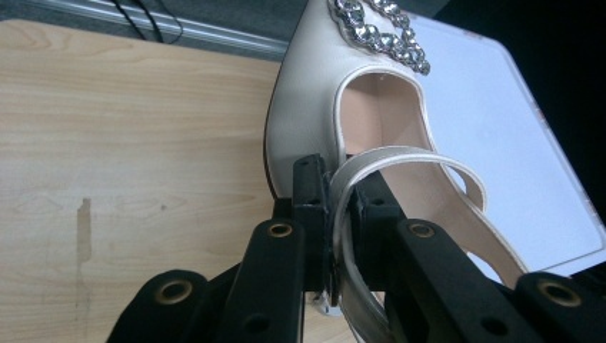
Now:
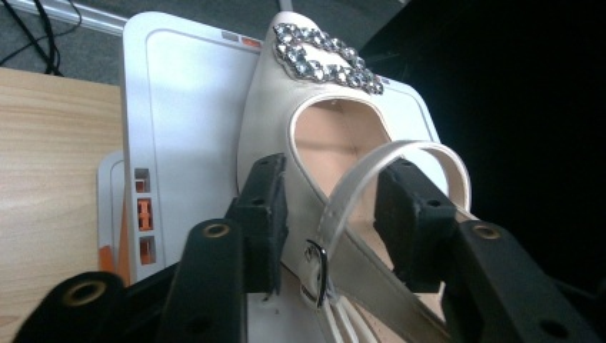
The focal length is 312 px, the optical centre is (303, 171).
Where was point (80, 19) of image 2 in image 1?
[182, 30]
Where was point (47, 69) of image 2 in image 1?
hidden
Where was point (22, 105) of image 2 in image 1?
[230, 75]
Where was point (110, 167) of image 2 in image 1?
hidden
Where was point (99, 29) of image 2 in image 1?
[194, 37]
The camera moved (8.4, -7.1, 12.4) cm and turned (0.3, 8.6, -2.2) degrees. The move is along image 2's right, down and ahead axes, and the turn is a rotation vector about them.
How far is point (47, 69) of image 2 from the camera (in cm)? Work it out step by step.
Same point in image 1: hidden, so can't triangulate
Depth by eye ≈ 84.7 cm
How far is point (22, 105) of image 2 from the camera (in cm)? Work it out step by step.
Same point in image 1: (230, 75)
Lens distortion: small
Corrected for the turn = (230, 75) rotated by (-0.3, -8.6, 2.2) degrees = (183, 68)
Disparity in x = 183 − 22 = 161 px
Pixels from centre = 183 − 303 = -120 px
Depth = (focal length × move right − pixels from centre × move ahead) / disparity = (312 × 8.4 − (-120) × 12.4) / 161 = (2620.8 − (-1488)) / 161 = 4108.8 / 161 = 25.5 cm
